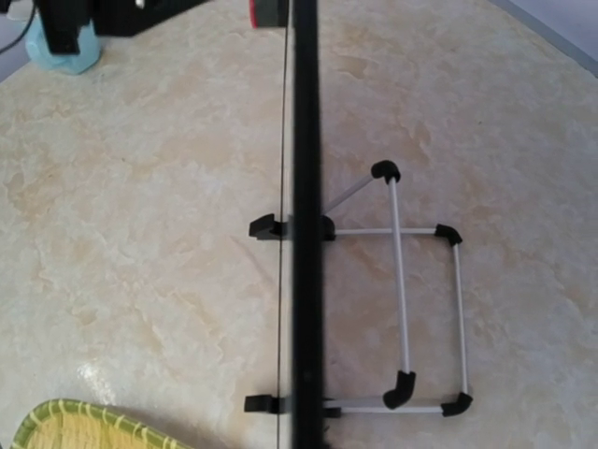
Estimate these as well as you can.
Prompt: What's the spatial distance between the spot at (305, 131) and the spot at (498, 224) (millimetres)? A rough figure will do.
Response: 359 millimeters.

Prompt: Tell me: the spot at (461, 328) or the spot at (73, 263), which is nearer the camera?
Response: The spot at (461, 328).

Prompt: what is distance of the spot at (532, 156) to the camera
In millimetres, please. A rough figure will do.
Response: 425 millimeters.

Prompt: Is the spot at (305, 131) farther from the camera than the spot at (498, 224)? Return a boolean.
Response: False

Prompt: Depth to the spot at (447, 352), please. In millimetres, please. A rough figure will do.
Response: 368 millimeters.

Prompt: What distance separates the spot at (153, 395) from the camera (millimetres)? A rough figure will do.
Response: 387 millimeters.

